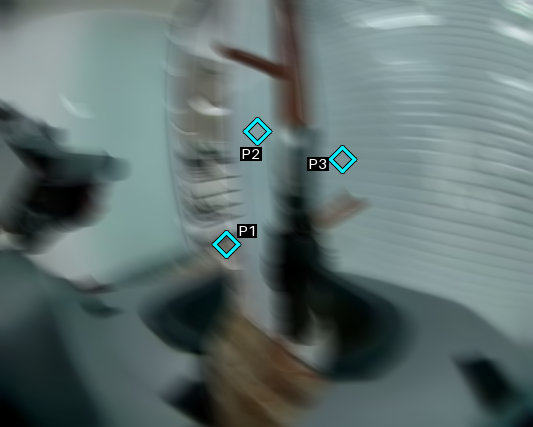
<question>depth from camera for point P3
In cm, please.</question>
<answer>About 25.0 cm.</answer>
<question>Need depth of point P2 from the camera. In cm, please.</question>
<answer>About 37.4 cm.</answer>
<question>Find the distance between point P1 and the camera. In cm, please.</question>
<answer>About 174.3 cm.</answer>
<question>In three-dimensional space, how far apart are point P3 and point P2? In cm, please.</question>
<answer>About 24.7 cm.</answer>
